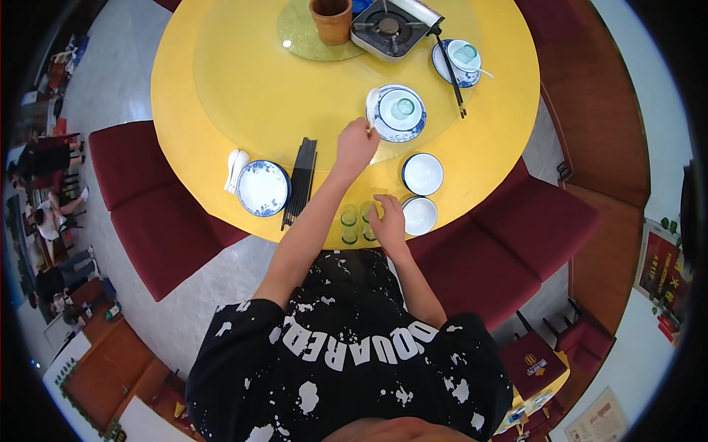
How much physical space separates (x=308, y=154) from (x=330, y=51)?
318mm

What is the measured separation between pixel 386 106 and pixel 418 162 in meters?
0.170

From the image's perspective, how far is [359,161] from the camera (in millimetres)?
425

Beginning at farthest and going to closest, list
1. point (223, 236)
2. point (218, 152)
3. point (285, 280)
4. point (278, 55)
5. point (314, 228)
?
point (223, 236) → point (218, 152) → point (278, 55) → point (314, 228) → point (285, 280)

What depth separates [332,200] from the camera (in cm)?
41.7

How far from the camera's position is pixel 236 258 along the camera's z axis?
5.261ft

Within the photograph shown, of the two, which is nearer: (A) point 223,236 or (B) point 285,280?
(B) point 285,280

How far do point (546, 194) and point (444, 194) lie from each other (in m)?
0.636

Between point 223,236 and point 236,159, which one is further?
point 223,236

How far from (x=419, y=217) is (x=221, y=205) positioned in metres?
0.620

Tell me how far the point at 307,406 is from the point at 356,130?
17.58 inches

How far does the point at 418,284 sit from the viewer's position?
0.475 meters

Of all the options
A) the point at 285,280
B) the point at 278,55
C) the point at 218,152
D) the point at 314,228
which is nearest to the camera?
the point at 285,280

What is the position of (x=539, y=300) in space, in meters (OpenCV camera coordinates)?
(1.974, 0.864, 1.668)

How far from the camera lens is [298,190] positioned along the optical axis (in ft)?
2.108

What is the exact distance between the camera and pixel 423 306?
0.449 meters

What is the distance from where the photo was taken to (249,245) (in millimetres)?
1570

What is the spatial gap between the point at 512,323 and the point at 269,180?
2.544m

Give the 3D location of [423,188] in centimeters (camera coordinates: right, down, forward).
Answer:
(18.9, -7.9, 58.3)

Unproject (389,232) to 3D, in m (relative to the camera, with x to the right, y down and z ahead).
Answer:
(0.083, 0.030, 0.495)

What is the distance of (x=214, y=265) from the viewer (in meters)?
1.571

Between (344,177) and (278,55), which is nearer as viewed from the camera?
(344,177)

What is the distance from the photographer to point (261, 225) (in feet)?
2.225
